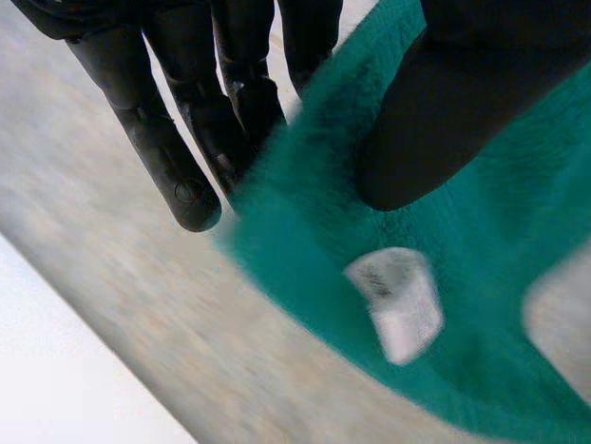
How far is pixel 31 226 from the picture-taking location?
66.0 cm

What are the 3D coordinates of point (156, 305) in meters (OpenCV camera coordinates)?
(-0.221, 0.133, 0.589)

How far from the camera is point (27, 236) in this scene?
658 mm

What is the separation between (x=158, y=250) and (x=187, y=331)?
5.49 inches

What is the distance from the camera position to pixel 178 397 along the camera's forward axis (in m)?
0.556

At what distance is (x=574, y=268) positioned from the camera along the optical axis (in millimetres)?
495

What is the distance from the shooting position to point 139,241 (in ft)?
2.022

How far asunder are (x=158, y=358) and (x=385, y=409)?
34.4 cm

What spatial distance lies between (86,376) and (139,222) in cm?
25.2

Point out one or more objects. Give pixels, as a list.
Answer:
- small white label (396,301)
- green towel (486,222)

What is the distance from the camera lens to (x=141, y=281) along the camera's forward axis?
0.602 m

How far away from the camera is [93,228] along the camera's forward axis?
637 mm

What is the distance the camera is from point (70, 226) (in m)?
0.646

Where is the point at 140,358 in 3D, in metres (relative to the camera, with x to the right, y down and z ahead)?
(-0.242, 0.214, 0.578)

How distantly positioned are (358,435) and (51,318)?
1.672 feet
